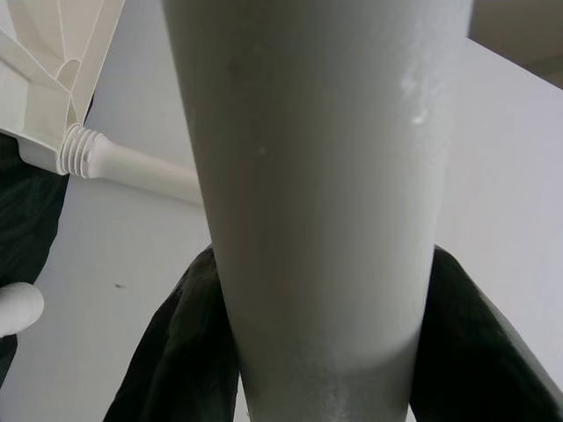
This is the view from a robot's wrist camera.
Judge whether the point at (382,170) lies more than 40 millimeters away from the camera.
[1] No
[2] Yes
[2]

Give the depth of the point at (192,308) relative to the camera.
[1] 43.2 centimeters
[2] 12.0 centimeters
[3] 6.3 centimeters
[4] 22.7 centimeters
[3]

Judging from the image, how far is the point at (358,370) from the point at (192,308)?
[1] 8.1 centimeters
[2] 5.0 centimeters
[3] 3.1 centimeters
[3]

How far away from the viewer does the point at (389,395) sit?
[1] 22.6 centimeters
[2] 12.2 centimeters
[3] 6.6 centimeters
[3]

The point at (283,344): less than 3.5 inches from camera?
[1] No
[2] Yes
[2]

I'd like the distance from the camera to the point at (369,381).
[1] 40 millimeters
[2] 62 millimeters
[2]

